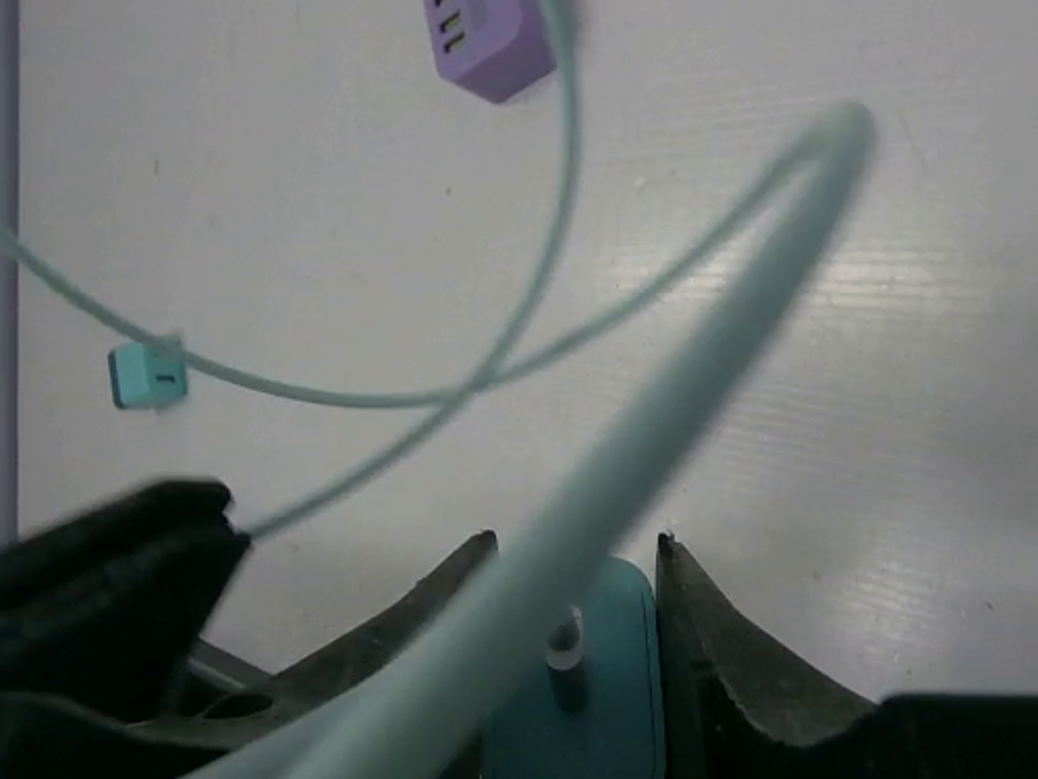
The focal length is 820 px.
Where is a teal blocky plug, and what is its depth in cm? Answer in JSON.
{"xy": [148, 377], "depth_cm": 51.5}
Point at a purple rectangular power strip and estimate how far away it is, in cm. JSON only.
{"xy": [486, 23], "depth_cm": 33.3}
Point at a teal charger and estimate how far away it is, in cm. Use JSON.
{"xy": [574, 748], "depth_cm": 11.3}
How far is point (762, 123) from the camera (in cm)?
30.0
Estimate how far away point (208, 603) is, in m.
0.14
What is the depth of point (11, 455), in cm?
69.6
